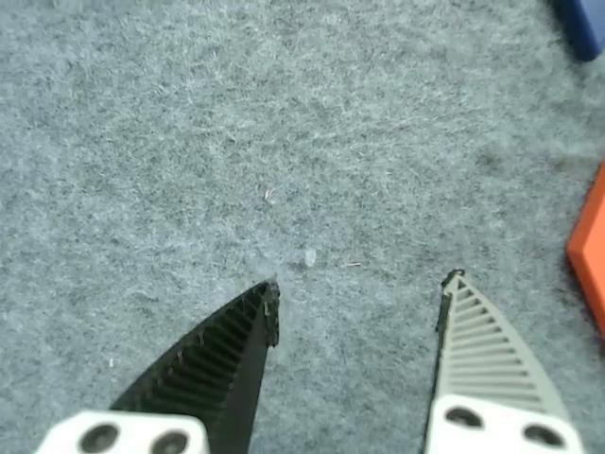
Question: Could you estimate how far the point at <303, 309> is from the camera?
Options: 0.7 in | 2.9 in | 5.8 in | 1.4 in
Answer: 5.8 in

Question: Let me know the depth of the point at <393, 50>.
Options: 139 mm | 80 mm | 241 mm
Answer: 139 mm

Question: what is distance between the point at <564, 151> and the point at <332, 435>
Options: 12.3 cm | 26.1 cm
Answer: 12.3 cm

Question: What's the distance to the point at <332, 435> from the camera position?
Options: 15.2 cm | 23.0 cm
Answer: 15.2 cm

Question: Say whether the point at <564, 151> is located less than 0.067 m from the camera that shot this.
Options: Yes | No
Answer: No

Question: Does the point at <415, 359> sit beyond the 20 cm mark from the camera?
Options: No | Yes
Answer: No

